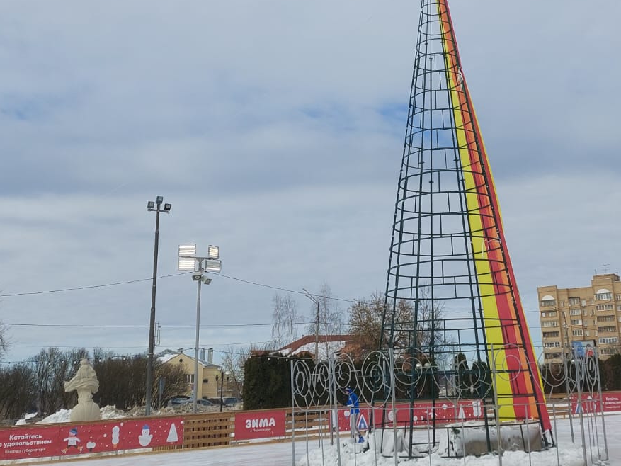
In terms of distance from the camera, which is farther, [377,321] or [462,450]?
[377,321]

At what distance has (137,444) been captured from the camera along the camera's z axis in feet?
80.4

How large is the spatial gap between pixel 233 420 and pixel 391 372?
49.0 ft

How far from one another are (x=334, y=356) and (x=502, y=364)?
3585 millimetres

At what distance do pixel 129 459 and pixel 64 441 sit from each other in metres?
2.28

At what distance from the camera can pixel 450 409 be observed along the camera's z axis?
71.9ft

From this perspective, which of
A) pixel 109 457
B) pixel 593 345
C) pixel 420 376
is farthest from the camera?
pixel 109 457

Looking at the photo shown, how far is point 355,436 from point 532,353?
4462 millimetres

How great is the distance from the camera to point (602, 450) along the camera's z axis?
52.0 ft

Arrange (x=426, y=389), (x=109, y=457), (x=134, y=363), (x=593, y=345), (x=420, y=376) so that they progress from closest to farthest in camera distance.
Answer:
(x=420, y=376) → (x=593, y=345) → (x=109, y=457) → (x=426, y=389) → (x=134, y=363)

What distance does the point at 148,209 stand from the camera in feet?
107

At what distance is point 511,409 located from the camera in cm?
1449

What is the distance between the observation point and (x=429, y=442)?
14.1 m

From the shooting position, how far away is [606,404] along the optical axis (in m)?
34.2

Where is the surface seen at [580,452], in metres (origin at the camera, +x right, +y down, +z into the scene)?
(5.52, 4.45, 14.03)

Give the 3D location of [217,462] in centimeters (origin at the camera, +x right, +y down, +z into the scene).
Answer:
(-240, 613, 2000)

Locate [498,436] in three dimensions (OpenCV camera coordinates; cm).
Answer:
(357, 382, 1320)

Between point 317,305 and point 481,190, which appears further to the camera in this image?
point 317,305

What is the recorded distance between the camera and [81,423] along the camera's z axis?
79.6ft

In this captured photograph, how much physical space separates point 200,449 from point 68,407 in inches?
1505

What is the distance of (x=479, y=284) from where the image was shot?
14.6 meters

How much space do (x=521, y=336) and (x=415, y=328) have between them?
2509 mm
